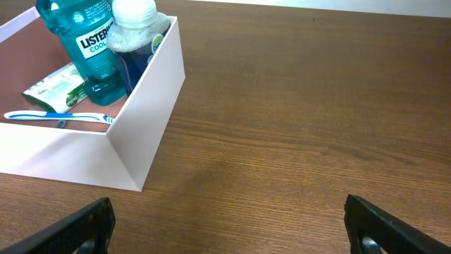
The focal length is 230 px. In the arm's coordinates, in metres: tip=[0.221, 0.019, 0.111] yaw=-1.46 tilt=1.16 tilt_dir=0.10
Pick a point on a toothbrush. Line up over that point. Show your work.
Toothbrush: at (22, 115)
Where the gripper would land: below the picture
Error right in the picture ≈ -0.246 m
Error up in the picture ≈ 0.157 m
Picture right, in the arm's axes = (cos(yaw), sin(yaw)) = (cos(-1.46), sin(-1.46)) = (0.111, -0.994)
Picture up, in the arm's axes = (-sin(yaw), cos(yaw)) = (0.994, 0.111)
Move = error right * picture right + error up * picture up = -0.246 * (0.111, -0.994) + 0.157 * (0.994, 0.111) = (0.129, 0.262) m
New position = tip + move = (0.221, 0.019) + (0.129, 0.262) = (0.350, 0.281) m
Length of the move = sqrt(0.129^2 + 0.262^2) = 0.292 m
Lined up already (within 0.02 m)? 0.292 >= 0.02, so no
